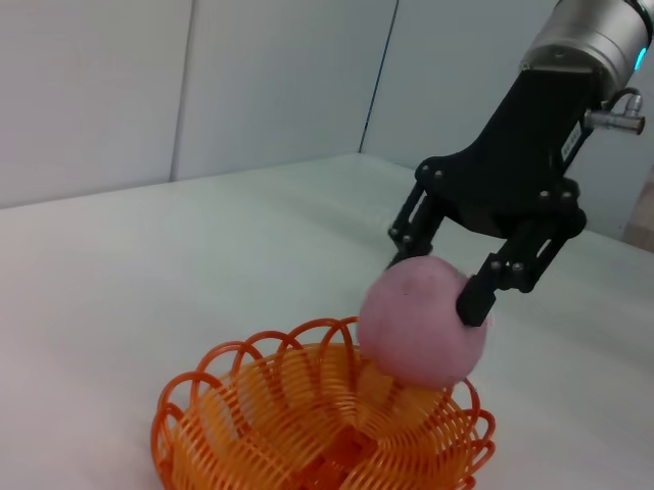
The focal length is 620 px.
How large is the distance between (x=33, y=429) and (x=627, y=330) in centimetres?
44.4

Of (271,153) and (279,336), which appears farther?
(271,153)

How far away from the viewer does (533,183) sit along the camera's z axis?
0.902 feet

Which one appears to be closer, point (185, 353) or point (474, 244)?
point (185, 353)

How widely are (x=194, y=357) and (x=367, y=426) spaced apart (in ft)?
0.340

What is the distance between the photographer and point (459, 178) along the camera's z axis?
11.62 inches

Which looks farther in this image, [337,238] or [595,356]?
[337,238]

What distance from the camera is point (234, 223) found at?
21.55 inches

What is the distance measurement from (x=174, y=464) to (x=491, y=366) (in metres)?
0.242

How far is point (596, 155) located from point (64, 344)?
656mm

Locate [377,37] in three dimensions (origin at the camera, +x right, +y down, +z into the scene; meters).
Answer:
(0.074, -0.273, 0.808)

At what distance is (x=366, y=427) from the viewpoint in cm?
31.1

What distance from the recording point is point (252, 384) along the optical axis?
0.292 meters

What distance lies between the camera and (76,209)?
50.1 centimetres

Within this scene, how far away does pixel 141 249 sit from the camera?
1.505 ft

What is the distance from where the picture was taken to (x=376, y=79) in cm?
85.0

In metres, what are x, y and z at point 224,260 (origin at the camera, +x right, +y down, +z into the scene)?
(-0.073, 0.010, 0.472)
